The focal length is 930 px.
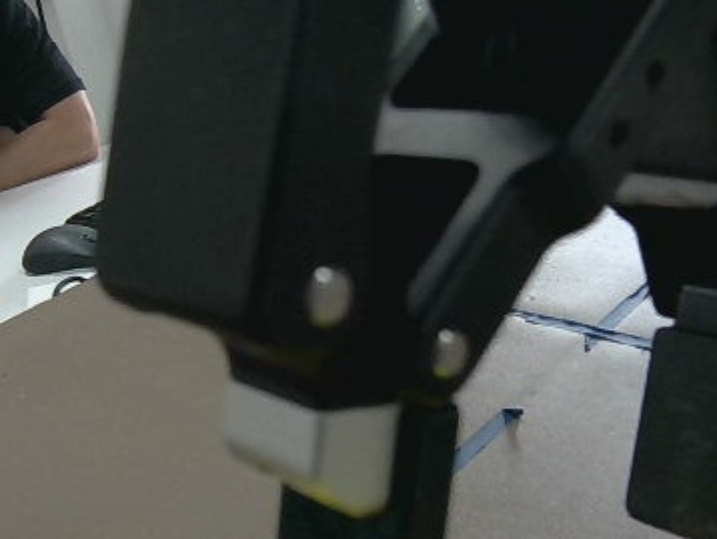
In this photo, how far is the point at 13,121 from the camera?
4.515 feet

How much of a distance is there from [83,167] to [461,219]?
134.5 cm

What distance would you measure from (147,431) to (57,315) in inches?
8.37

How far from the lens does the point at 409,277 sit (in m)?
0.11

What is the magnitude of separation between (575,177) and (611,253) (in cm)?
54.4

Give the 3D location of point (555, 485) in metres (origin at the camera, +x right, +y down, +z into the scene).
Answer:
(0.090, 0.099, 0.426)

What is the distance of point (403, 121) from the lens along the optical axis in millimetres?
116

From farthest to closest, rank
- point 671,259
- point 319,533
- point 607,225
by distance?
1. point 607,225
2. point 671,259
3. point 319,533

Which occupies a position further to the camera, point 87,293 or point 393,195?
point 87,293

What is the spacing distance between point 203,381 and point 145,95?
48.2cm

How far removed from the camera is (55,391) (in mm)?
590

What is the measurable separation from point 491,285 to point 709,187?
5.8 cm

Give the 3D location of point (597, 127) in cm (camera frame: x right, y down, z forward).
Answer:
(2.7, -1.6, 10.7)

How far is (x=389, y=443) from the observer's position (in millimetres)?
110

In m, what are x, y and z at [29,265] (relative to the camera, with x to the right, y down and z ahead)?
(-0.368, -0.005, 1.030)

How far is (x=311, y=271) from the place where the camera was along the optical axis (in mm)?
94

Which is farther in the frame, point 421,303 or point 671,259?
point 671,259

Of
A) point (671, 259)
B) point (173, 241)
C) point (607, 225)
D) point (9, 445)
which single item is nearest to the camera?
point (173, 241)

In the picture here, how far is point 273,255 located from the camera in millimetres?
91

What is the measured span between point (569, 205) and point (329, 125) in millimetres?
32

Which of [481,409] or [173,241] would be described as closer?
[173,241]

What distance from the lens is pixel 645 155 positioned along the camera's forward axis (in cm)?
13.6

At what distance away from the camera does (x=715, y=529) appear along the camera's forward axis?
0.17 m
